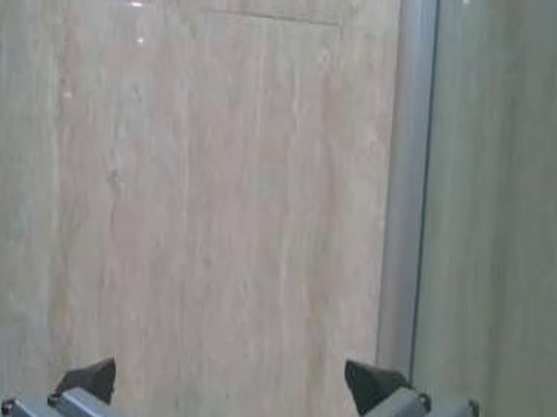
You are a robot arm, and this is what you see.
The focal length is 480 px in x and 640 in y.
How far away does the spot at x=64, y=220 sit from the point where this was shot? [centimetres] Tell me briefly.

It's roughly 53.9 cm from the lens.

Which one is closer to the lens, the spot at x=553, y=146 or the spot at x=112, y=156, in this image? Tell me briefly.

Going with the spot at x=112, y=156.

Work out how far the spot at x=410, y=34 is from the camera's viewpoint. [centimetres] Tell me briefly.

Maybe 61.0 cm.

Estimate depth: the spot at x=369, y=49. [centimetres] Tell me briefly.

The spot at x=369, y=49 sits about 61.9 cm away.

